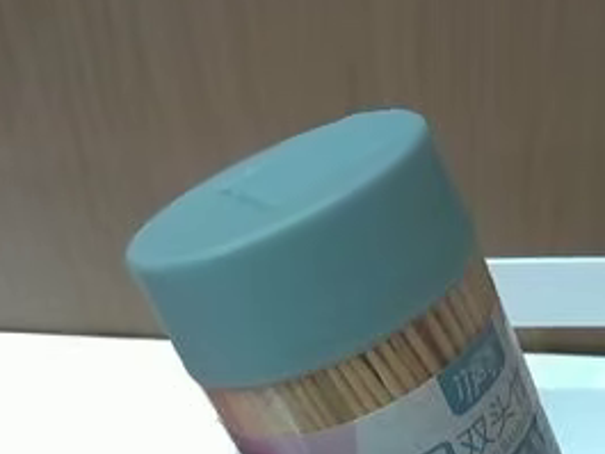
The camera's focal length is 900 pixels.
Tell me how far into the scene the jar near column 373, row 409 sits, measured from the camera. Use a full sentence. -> The jar near column 373, row 409 is at a depth of 112 millimeters.
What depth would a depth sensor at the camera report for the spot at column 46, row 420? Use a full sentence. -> Looking through the camera, the spot at column 46, row 420 is about 466 millimeters away.
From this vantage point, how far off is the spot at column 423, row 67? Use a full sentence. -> The spot at column 423, row 67 is at a depth of 383 millimeters.
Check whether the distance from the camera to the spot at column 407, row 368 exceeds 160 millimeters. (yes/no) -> no
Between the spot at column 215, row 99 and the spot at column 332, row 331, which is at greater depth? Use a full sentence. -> When the spot at column 215, row 99 and the spot at column 332, row 331 are compared by camera distance, the farther is the spot at column 215, row 99.
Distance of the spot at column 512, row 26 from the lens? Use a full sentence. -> The range from the camera to the spot at column 512, row 26 is 362 millimeters.
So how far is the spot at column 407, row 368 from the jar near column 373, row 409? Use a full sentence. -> Between the spot at column 407, row 368 and the jar near column 373, row 409, the distance is 7 millimeters.
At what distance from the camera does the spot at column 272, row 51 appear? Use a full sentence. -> The distance from the camera to the spot at column 272, row 51 is 398 millimeters.
